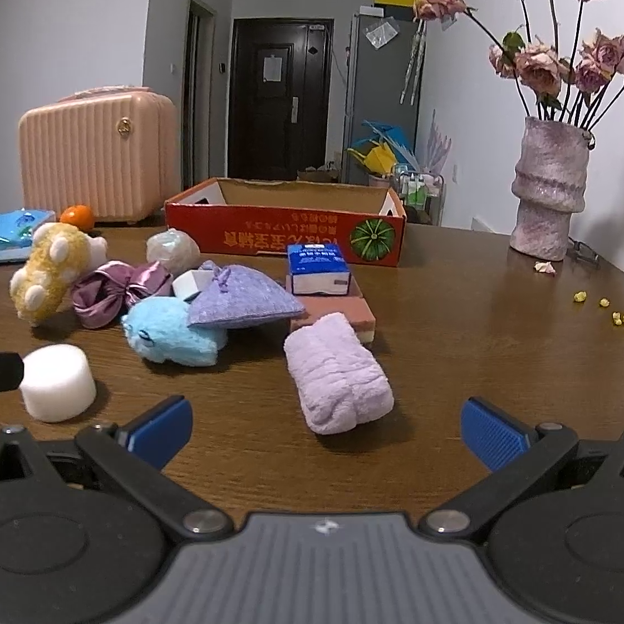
**Question:** For the white foam cylinder at (58, 382), the stationary target, which direction must the rolled lilac towel at (336, 373) be moved horizontally in the image?
[A] right
[B] left
**Answer:** B

**Question:** For grasp planning: is the width of the rolled lilac towel at (336, 373) more than 100mm?
[A] No
[B] Yes
**Answer:** A

